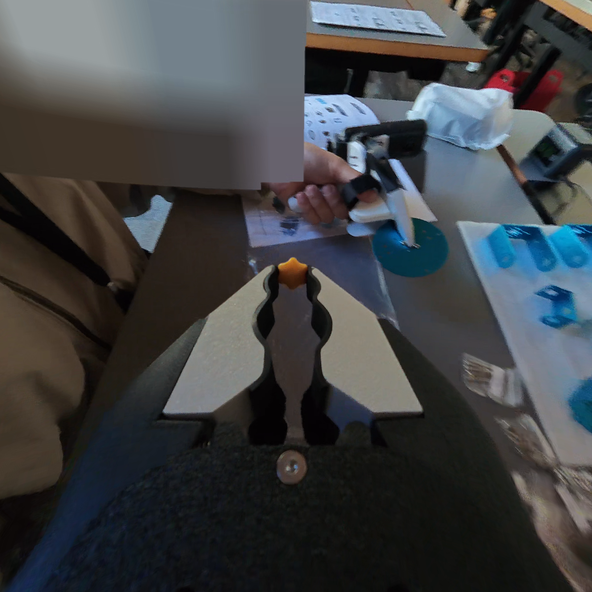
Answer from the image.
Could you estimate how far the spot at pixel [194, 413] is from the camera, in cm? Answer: It's about 6.3 centimetres away.
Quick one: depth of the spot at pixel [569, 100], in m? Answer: I'd estimate 2.370 metres.
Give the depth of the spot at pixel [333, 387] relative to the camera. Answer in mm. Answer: Around 69 millimetres.
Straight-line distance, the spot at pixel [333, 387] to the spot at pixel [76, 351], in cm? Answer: The distance is about 30.8 centimetres.
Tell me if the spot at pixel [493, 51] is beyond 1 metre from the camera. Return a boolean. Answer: true
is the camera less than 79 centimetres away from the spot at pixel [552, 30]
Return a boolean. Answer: false
